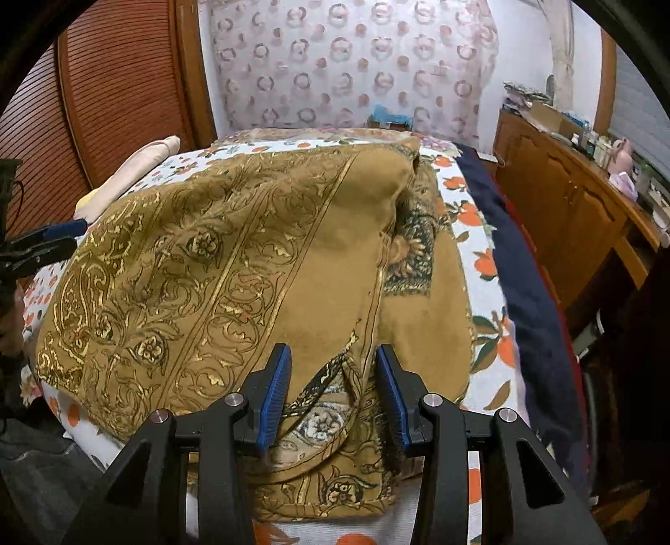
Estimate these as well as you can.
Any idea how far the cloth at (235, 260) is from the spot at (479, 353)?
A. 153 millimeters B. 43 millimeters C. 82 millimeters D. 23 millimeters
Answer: A
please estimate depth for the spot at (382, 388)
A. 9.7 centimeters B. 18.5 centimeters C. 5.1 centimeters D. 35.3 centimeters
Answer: A
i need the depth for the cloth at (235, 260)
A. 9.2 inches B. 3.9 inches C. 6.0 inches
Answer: C
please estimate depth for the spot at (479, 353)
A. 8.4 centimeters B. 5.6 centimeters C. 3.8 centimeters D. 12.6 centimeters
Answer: D
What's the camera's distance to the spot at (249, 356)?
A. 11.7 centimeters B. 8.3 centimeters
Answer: A
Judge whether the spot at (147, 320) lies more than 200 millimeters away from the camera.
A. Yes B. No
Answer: B
